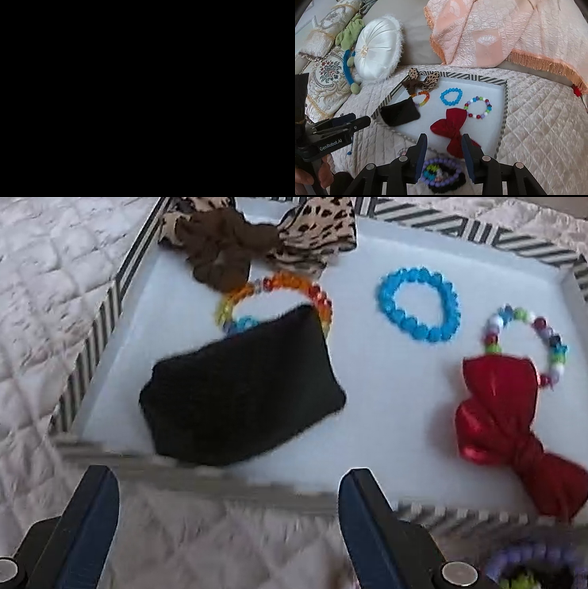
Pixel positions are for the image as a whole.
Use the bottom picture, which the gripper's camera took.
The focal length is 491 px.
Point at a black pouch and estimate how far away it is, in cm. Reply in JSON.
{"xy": [245, 400], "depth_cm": 22.7}
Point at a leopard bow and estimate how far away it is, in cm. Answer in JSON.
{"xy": [257, 233], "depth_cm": 29.2}
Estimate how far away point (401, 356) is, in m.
0.282
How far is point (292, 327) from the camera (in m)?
0.237
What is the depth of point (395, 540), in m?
0.086
